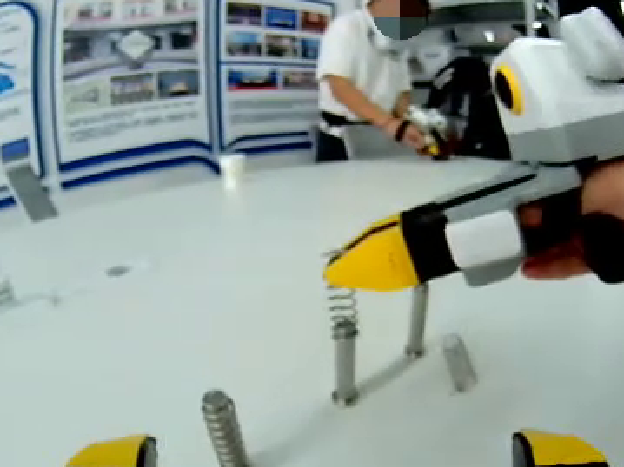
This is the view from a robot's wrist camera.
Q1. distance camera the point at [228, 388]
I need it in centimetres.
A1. 23.3 centimetres

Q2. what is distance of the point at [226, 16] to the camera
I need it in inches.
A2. 80.7 inches

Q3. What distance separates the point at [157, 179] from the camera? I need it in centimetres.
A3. 209.1 centimetres

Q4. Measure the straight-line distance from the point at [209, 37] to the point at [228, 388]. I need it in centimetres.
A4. 232.5 centimetres

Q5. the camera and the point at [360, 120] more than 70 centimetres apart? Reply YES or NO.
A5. YES

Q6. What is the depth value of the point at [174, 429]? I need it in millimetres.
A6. 194 millimetres

